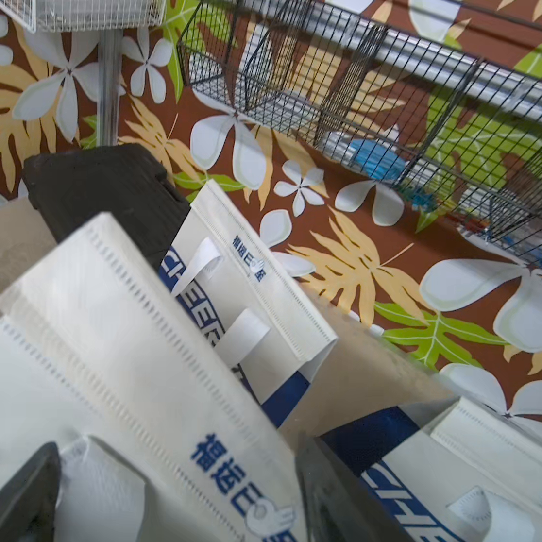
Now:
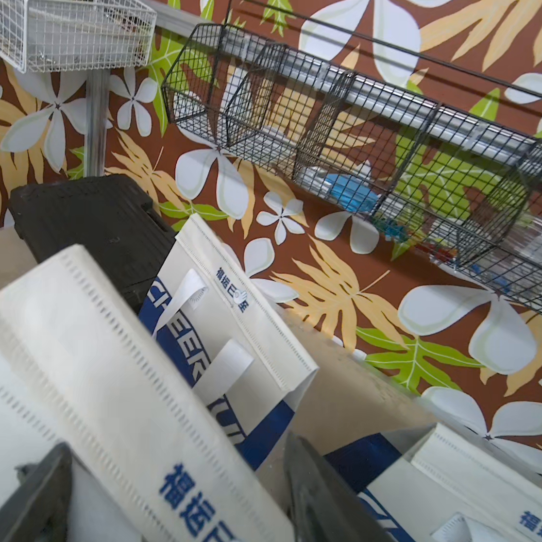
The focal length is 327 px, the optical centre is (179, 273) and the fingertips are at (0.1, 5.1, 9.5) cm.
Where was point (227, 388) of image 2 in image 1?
[241, 357]
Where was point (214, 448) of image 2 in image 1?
[247, 420]
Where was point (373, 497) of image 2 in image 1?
[388, 468]
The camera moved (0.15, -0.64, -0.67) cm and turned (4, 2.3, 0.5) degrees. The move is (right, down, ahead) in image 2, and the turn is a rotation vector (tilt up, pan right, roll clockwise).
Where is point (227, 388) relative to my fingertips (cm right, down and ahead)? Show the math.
In image 1: (241, 357)
Lens distortion: small
Corrected for the turn = (241, 357) rotated by (-4, -2.3, -0.5) degrees = (229, 381)
Parallax in y = 381 − 388 = -7 px, too small to triangulate
Depth ≈ 28.4 cm
Right of the camera ≈ 4.1 cm
Down from the camera ≈ 9.3 cm
Offset = (right, down, depth) − fingertips = (4.1, 9.3, 28.4) − (0.1, 5.1, 9.5) = (4.0, 4.2, 18.9) cm
Between the fingers? no
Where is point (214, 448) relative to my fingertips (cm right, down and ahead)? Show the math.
In image 1: (247, 420)
Lens distortion: small, but non-square pixels can throw off triangulation
Depth ≈ 9.5 cm
Right of the camera ≈ 1.0 cm
Down from the camera ≈ 4.7 cm
Offset = (right, down, depth) − fingertips = (1.0, 4.7, 9.5) − (0.1, 5.1, 9.5) = (0.9, -0.4, 0.0) cm
Between the fingers? yes
